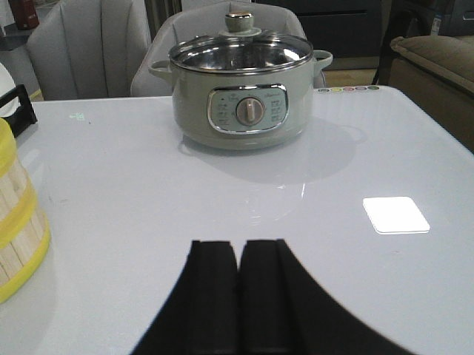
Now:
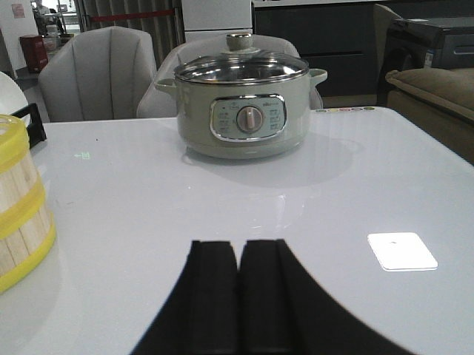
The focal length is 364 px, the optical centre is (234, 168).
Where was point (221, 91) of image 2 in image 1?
[219, 81]
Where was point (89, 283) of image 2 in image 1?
[86, 296]
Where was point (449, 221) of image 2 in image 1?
[453, 226]
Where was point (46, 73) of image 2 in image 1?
[34, 40]
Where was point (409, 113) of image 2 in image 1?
[413, 83]
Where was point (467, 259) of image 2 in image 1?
[471, 272]
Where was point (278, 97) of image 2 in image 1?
[280, 87]
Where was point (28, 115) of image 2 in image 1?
[16, 98]
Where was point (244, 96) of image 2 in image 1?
[244, 87]
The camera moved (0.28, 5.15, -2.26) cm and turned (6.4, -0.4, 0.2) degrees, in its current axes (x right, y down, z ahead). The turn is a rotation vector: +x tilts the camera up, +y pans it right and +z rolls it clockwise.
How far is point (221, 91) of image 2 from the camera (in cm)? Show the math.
In image 1: (219, 81)
Lens distortion: small
Without the rotation = (219, 81) rotated by (-6.4, 0.4, -0.2) degrees = (222, 123)
Shift in y = 123 - 91 = 32 px
Pixels from centre = 123 - 168 = -45 px
Depth = (focal length * move down - pixels from centre * move ahead) / shift = (364 * 5.15 - (-45) * (-2.26)) / 32 = (1874.6 - 101.7) / 32 = 1772.9 / 32 = 55.4 cm
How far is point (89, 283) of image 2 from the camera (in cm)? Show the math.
In image 1: (86, 296)
Lens distortion: small
Without the rotation = (86, 296) rotated by (-6.4, 0.4, -0.2) degrees = (83, 344)
Shift in y = 344 - 283 = 61 px
Pixels from centre = 344 - 168 = 176 px
Depth = (focal length * move down - pixels from centre * move ahead) / shift = (364 * 5.15 - 176 * (-2.26)) / 61 = (1874.6 - (-397.76)) / 61 = 2272.36 / 61 = 37.3 cm
